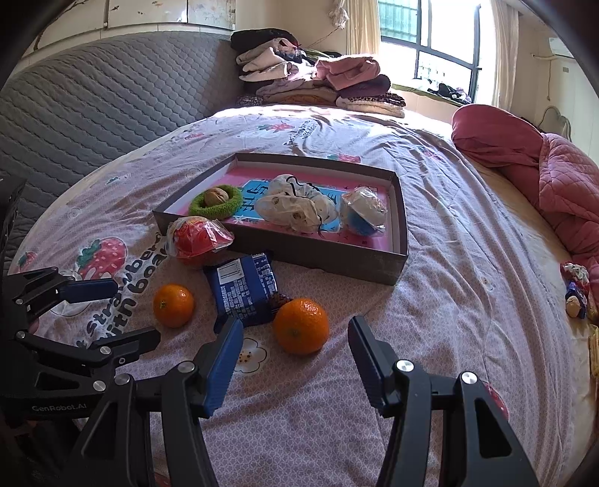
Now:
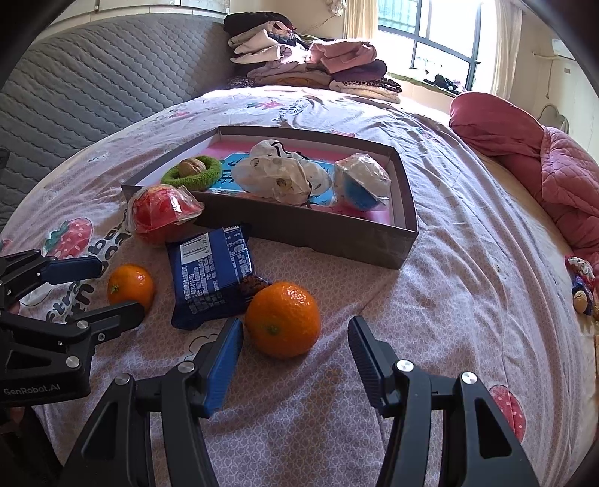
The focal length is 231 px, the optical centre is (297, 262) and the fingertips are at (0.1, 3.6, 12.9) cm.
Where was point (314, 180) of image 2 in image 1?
[323, 213]
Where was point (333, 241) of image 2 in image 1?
[339, 264]
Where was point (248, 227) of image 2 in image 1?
[271, 254]
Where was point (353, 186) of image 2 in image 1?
[356, 217]
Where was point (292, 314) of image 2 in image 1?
[308, 321]
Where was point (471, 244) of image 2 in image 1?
[461, 260]
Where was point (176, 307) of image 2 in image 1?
[218, 317]
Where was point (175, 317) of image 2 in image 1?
[216, 325]
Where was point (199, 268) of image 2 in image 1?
[235, 287]
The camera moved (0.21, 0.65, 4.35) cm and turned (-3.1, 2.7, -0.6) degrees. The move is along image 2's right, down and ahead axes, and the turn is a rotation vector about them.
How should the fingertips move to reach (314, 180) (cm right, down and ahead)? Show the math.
In image 1: (323, 213)
Lens distortion: too large to triangulate
Depth by eye ≈ 18.3 cm
Right of the camera ≈ 1.4 cm
Down from the camera ≈ -6.8 cm
From the fingertips = (right, down, depth) − fingertips = (1.4, -6.8, 18.3) − (0.1, 3.6, 12.9) = (1.3, -10.4, 5.4) cm
Between the fingers? no
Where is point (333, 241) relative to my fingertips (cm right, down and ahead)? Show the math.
In image 1: (339, 264)
Lens distortion: small
With the camera's turn undone = (339, 264) rotated by (3.1, -2.7, 0.6) degrees = (328, 252)
Parallax in y = 252 − 241 = 11 px
Pixels from centre = 252 − 262 = -10 px
Depth = (focal length × move down − pixels from centre × move ahead) ÷ parallax = (231 × 0.65 − (-10) × 4.35) ÷ 11 = (150.15 − (-43.5)) ÷ 11 = 193.65 ÷ 11 = 17.6 cm
Right of the camera = (x − centre x) × depth ÷ focal length = (333 − 297) × 17.6 ÷ 231 = 2.7 cm
Down from the camera = (y − centre y) × depth ÷ focal length = (241 − 262) × 17.6 ÷ 231 = -1.6 cm
From the fingertips = (right, down, depth) − fingertips = (2.7, -1.6, 17.6) − (0.1, 3.6, 12.9) = (2.6, -5.2, 4.7) cm
Between the fingers? no
